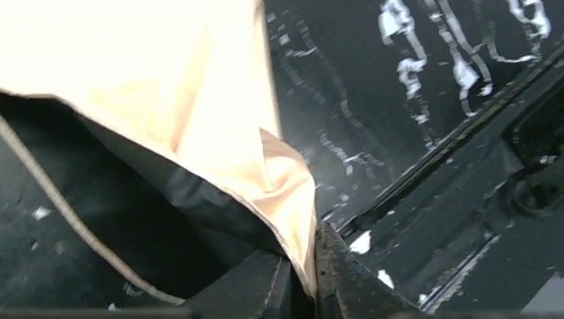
Is the camera more than 69cm away from the point at (x=516, y=154)?
no

Can you tell how far the point at (x=126, y=63) is from the camera?
20.0cm

Find the real distance, not the image one, between the point at (x=126, y=63) and the point at (x=70, y=289).
10.5cm

Camera-to-point at (x=186, y=49) range?
19.9cm

Please tell me the depth of the point at (x=563, y=212) as seen from the camera.
33.3cm

9cm — is the point at (x=46, y=111) closer than that to the camera?
no

